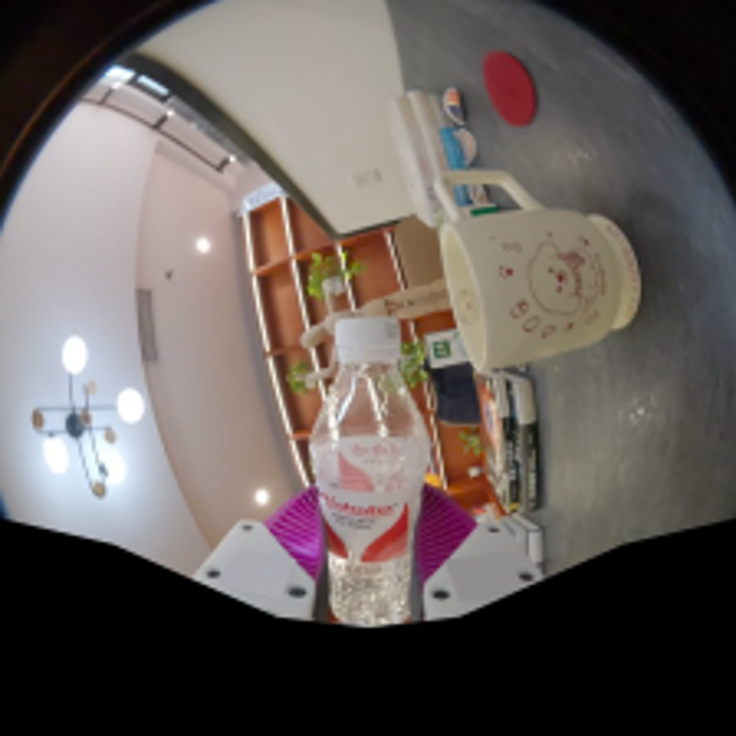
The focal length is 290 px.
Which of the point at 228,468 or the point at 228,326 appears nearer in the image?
the point at 228,468

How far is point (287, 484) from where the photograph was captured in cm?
263.0

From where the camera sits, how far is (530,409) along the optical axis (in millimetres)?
337

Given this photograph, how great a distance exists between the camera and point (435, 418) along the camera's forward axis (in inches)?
99.64

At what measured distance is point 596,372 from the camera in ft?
0.58

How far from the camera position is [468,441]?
244.6 cm

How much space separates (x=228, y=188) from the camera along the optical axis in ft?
7.67

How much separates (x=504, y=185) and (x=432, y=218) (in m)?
0.27

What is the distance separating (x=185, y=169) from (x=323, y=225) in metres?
1.99

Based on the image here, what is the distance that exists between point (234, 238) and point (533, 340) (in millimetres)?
3068

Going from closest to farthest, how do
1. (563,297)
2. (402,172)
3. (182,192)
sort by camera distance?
1. (563,297)
2. (402,172)
3. (182,192)

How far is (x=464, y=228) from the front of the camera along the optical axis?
121mm

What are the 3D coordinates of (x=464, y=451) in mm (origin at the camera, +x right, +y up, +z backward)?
(922, -815, -2581)

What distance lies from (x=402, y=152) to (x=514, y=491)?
23.08 inches

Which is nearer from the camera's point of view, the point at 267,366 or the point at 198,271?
the point at 198,271

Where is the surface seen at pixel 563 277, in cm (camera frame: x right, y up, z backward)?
(8.9, 4.1, -10.4)

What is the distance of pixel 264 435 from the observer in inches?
97.66
